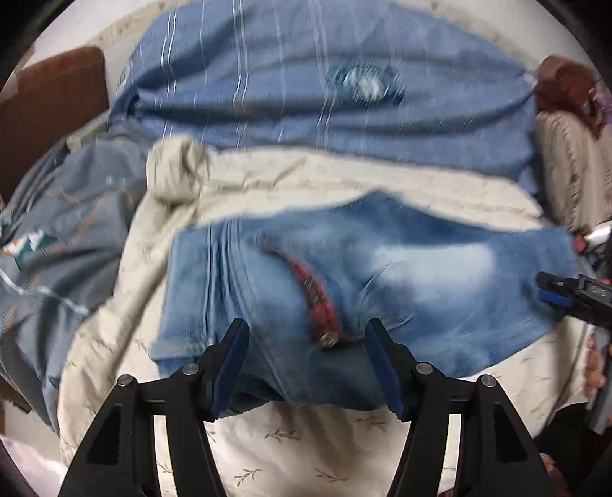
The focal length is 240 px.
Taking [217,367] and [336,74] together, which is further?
[336,74]

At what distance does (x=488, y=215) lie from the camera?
0.313 metres

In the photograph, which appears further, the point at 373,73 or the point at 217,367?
the point at 373,73

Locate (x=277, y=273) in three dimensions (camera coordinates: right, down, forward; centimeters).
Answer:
(-2.2, 0.8, 18.4)

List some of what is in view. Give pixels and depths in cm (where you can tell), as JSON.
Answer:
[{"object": "jeans", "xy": [383, 279]}, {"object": "red strip", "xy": [314, 302], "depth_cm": 16.7}, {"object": "cream bedsheet", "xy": [306, 440], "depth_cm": 14.3}]

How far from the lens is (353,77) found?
0.335m

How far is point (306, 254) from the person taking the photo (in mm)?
204

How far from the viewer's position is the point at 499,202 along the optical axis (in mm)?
331

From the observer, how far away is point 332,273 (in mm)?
194

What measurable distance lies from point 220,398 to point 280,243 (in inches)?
6.09

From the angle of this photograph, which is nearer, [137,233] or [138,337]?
[138,337]

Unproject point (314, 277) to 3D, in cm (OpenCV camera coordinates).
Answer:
(0.8, 1.1, 18.4)

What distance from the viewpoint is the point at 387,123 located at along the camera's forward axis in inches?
14.31

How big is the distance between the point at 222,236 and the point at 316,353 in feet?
0.437

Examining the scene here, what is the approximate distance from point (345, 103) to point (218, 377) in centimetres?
43.9

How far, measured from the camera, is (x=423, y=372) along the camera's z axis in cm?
7.0

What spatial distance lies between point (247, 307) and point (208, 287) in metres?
0.040

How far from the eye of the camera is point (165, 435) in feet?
0.431
